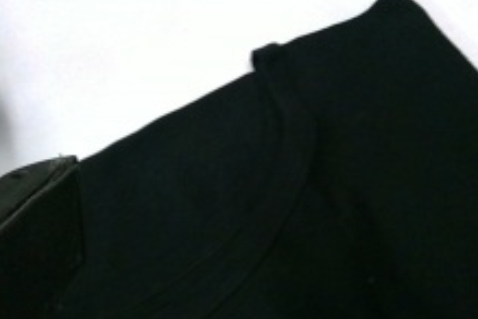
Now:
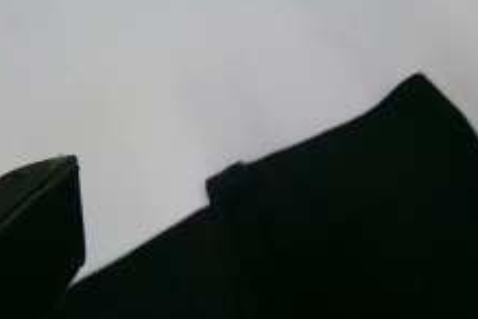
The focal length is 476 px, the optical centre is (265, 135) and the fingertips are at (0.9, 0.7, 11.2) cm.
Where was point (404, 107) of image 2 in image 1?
[385, 8]
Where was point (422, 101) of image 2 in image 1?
[398, 5]
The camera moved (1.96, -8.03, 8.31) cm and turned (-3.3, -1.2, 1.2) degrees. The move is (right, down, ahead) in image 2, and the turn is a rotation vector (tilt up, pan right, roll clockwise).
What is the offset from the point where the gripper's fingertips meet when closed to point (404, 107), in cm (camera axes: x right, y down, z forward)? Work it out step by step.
Match in image 1: (385, 8)
Lens distortion: small
Corrected for the turn = (385, 8) rotated by (3.3, 1.2, -1.2) degrees = (395, -25)
Parallax in y = -25 - 107 = -132 px
Pixels from centre = -25 - 135 = -160 px
Depth = (focal length * move down - pixels from centre * move ahead) / parallax = (476 * (-8.03) - (-160) * 8.31) / (-132) = (-3822.28 - (-1329.6)) / (-132) = -2492.68 / (-132) = 18.9 cm
Right of the camera = (x - centre x) * depth / focal length = (404 - 265) * 18.9 / 476 = 5.5 cm
Down from the camera = (y - centre y) * depth / focal length = (107 - 135) * 18.9 / 476 = -1.1 cm
From the fingertips = (right, down, depth) - fingertips = (5.5, -1.1, 18.9) - (0.9, 0.7, 11.2) = (4.6, -1.8, 7.7) cm
Would closing now pinch that exact spot? no
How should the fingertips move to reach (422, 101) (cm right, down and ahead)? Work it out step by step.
Match in image 1: (398, 5)
Lens distortion: small
Corrected for the turn = (398, 5) rotated by (3.3, 1.2, -1.2) degrees = (408, -29)
Parallax in y = -29 - 101 = -130 px
Pixels from centre = -29 - 135 = -164 px
Depth = (focal length * move down - pixels from centre * move ahead) / parallax = (476 * (-8.03) - (-164) * 8.31) / (-130) = (-3822.28 - (-1362.84)) / (-130) = -2459.44 / (-130) = 18.9 cm
Right of the camera = (x - centre x) * depth / focal length = (422 - 265) * 18.9 / 476 = 6.2 cm
Down from the camera = (y - centre y) * depth / focal length = (101 - 135) * 18.9 / 476 = -1.3 cm
From the fingertips = (right, down, depth) - fingertips = (6.2, -1.3, 18.9) - (0.9, 0.7, 11.2) = (5.3, -2.0, 7.7) cm
Would closing now pinch that exact spot? no
